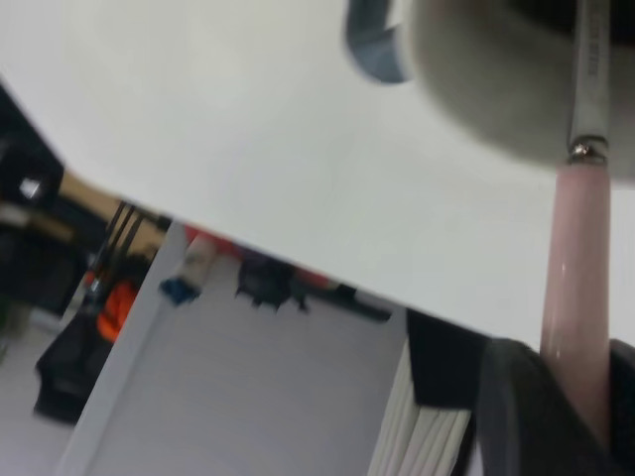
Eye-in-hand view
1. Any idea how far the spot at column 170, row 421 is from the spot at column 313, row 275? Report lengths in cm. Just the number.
51.3
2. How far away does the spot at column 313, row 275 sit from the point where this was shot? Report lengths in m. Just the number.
1.409
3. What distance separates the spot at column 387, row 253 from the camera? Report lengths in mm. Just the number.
521
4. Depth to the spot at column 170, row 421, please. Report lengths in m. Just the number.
1.497
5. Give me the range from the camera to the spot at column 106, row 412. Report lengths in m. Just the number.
1.500
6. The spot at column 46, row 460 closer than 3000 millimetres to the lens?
no
